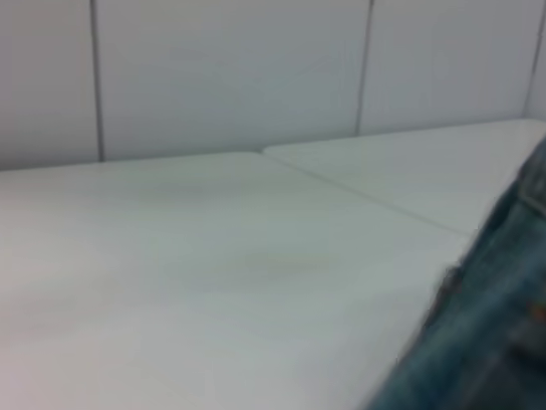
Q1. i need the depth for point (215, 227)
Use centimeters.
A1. From the viewpoint of this photo, point (215, 227) is 50.0 cm away.

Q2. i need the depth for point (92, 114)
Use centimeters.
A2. From the viewpoint of this photo, point (92, 114) is 66.0 cm away.

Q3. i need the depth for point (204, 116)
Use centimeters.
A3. From the viewpoint of this photo, point (204, 116) is 72.7 cm away.

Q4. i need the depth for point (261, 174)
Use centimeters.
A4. From the viewpoint of this photo, point (261, 174) is 67.2 cm away.

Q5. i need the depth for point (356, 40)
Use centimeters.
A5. From the viewpoint of this photo, point (356, 40) is 80.2 cm away.

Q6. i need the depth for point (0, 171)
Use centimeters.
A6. From the viewpoint of this photo, point (0, 171) is 62.9 cm away.

